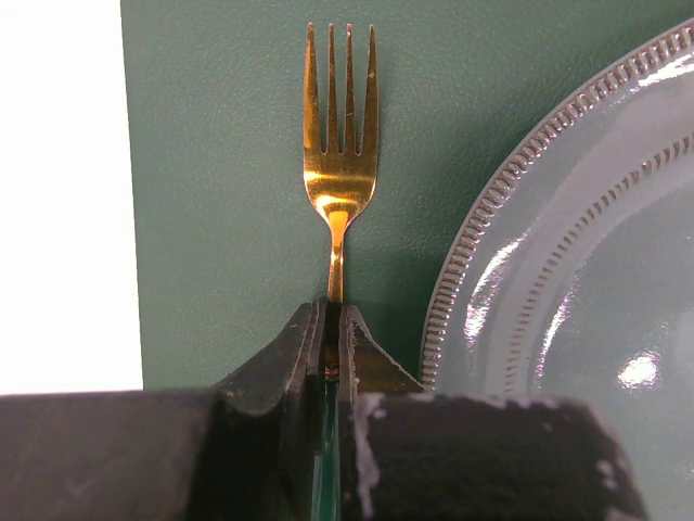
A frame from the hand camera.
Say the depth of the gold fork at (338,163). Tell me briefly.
Its depth is about 5.3 inches.
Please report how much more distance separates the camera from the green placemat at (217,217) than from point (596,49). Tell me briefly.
Something like 1.2 inches.
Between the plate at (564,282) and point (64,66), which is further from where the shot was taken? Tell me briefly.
Point (64,66) is more distant.
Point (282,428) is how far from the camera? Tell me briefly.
About 2.0 inches from the camera.
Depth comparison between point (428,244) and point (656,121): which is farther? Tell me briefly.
Point (428,244) is the more distant one.
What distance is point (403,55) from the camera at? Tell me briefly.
The depth is 5.1 inches.
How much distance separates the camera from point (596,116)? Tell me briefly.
Depth: 4.3 inches.
